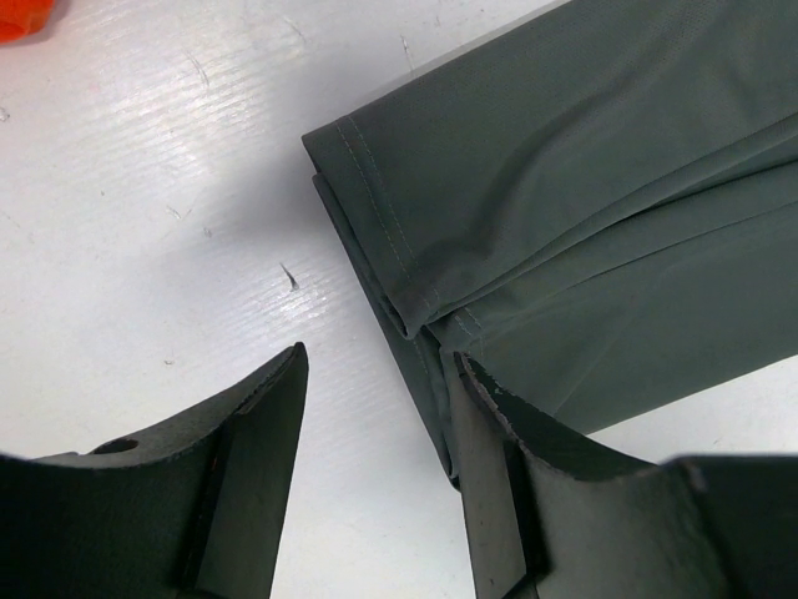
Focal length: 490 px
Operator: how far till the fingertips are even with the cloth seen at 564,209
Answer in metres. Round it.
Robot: 0.10 metres
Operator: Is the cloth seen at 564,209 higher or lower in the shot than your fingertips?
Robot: Higher
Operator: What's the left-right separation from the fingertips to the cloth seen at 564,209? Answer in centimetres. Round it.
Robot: Right by 8 centimetres
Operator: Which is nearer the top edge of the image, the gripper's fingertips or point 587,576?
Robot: The gripper's fingertips
